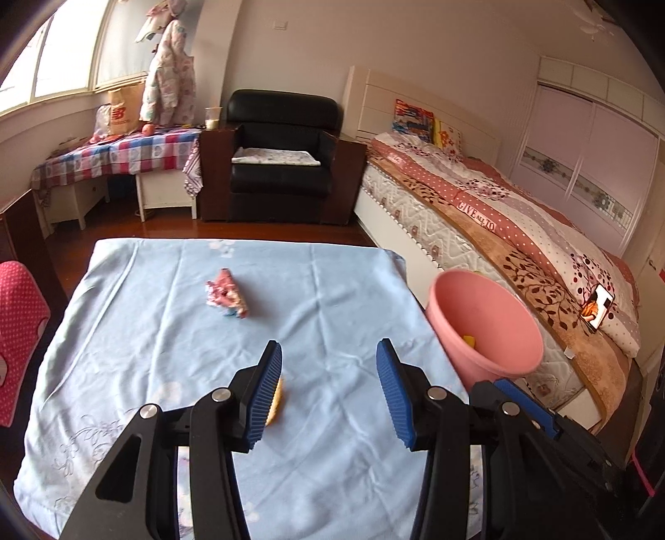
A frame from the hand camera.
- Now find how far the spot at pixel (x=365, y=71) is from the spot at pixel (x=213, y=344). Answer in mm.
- Approx. 2087 mm
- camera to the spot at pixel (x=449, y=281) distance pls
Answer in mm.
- Approx. 413 mm
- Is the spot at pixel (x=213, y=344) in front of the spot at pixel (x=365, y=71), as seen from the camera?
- Yes
